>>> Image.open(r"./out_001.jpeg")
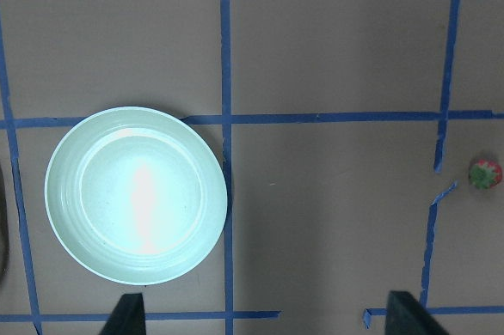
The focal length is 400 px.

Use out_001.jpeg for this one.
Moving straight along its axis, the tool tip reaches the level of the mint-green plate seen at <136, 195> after 30 cm.
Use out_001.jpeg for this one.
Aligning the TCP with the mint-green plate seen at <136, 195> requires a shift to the left.
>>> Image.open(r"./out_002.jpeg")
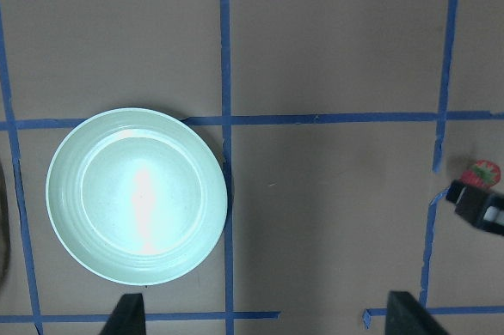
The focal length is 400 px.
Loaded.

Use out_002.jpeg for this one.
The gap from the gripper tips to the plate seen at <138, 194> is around 33 cm.
